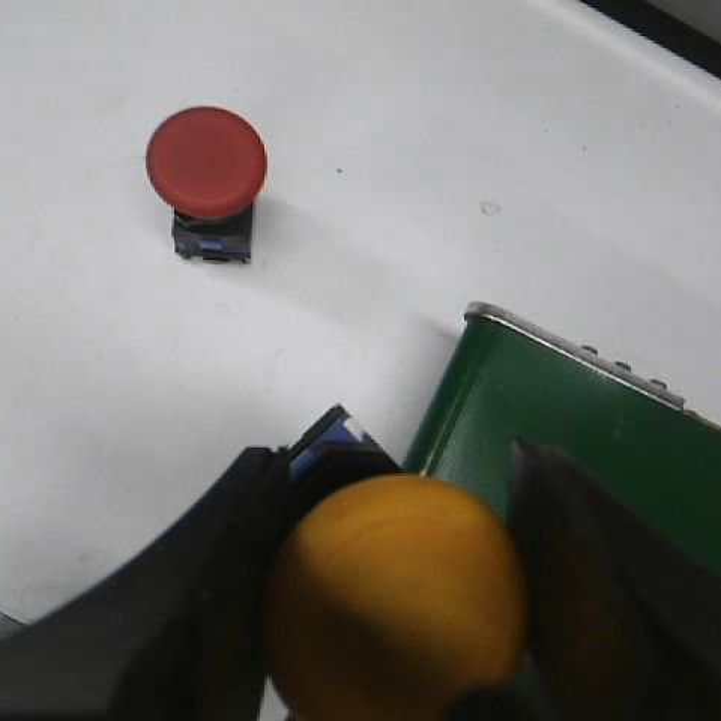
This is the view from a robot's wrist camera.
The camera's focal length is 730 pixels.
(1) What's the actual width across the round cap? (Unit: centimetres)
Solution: 3.8
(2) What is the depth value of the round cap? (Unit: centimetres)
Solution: 24.2
